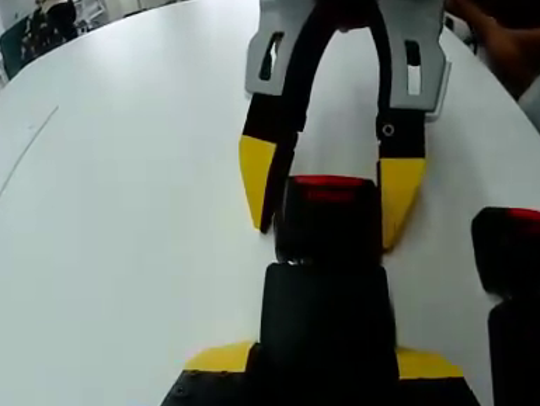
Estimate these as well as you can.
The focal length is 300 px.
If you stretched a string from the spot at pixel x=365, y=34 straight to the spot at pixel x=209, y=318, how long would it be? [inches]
14.3 inches
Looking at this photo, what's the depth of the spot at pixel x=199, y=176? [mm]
197 millimetres
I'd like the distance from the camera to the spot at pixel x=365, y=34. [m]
0.324 metres
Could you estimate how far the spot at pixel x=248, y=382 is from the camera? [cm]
8.0 centimetres
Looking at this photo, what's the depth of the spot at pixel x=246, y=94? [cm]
25.0 centimetres
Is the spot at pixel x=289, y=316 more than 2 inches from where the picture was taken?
yes
